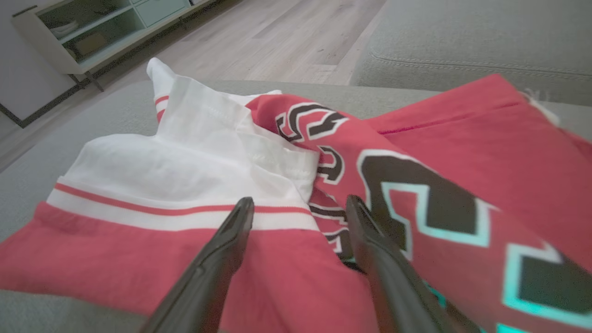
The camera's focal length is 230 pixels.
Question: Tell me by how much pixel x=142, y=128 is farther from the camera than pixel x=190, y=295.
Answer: Approximately 198 millimeters

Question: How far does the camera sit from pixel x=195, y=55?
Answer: Approximately 1508 millimeters

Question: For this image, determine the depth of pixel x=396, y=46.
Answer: Approximately 342 millimeters

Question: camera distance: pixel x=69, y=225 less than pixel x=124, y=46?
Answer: Yes

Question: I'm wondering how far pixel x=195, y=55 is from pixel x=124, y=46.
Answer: Approximately 484 millimeters

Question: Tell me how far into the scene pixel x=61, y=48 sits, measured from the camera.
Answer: Approximately 1250 millimeters

